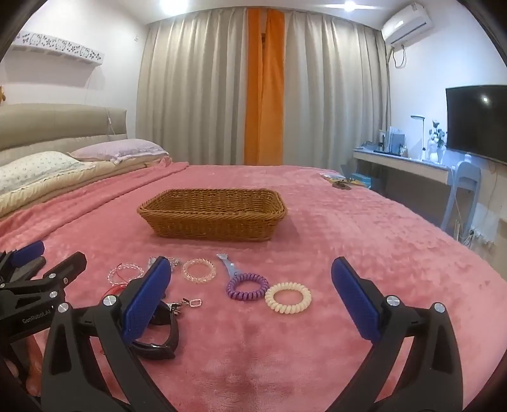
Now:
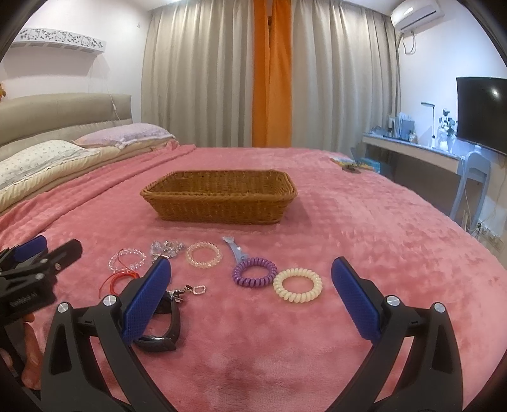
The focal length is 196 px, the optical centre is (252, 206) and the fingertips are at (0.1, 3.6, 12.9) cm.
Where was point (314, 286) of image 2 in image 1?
[303, 298]
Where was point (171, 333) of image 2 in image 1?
[170, 342]
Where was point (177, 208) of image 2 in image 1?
[172, 226]
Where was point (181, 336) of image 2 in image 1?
[179, 345]
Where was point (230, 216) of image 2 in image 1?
[223, 234]
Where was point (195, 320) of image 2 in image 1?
[192, 331]
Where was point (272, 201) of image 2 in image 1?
[263, 219]
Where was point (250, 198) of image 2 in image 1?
[242, 217]
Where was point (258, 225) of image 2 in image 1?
[250, 243]
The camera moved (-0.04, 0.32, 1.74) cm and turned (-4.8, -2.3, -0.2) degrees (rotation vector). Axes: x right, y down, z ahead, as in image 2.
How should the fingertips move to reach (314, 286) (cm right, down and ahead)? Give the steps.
Same point in image 1: (303, 298)
Lens distortion: too large to triangulate
Estimated depth ≈ 20.2 cm
Right of the camera ≈ 7.0 cm
Down from the camera ≈ 9.2 cm
From the fingertips = (right, down, depth) − fingertips = (7.0, 9.2, 20.2) − (0.1, 3.6, 12.9) = (6.9, 5.6, 7.3) cm
Between the fingers? no
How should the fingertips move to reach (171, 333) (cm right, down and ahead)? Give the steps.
Same point in image 1: (170, 342)
Lens distortion: too large to triangulate
Estimated depth ≈ 13.5 cm
Right of the camera ≈ -7.2 cm
Down from the camera ≈ 11.2 cm
From the fingertips = (right, down, depth) − fingertips = (-7.2, 11.2, 13.5) − (0.1, 3.6, 12.9) = (-7.3, 7.6, 0.6) cm
Between the fingers? no
